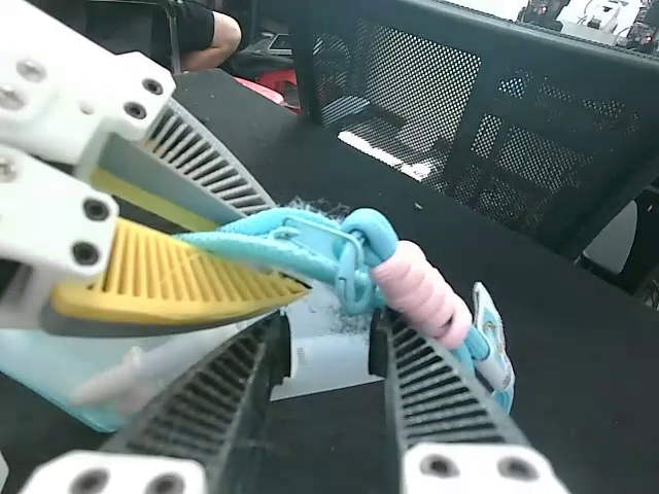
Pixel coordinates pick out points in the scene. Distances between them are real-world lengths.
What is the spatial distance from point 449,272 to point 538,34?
0.236 metres

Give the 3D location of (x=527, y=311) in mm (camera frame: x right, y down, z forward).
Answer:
(174, 59, 401)

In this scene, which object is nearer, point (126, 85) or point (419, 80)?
point (126, 85)

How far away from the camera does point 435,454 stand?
0.078 metres

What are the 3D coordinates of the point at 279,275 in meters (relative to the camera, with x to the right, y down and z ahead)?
(-0.015, 0.011, 0.155)

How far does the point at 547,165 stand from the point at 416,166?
0.157 metres

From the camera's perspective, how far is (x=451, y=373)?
10.4 cm

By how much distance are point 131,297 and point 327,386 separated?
0.717 feet

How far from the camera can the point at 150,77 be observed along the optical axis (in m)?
0.149

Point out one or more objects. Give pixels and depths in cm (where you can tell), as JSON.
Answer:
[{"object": "pink charm", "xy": [417, 294], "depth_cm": 13.8}, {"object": "small printed tag", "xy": [492, 345]}]

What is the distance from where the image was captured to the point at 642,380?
0.360m

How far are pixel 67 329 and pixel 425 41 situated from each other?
49.3 centimetres

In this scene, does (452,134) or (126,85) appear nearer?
(126,85)

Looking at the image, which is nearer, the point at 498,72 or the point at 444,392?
the point at 444,392

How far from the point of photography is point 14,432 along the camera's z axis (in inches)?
10.28

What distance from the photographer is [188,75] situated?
0.690 m

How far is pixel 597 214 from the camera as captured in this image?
0.497m

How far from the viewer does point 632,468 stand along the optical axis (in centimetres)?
30.0
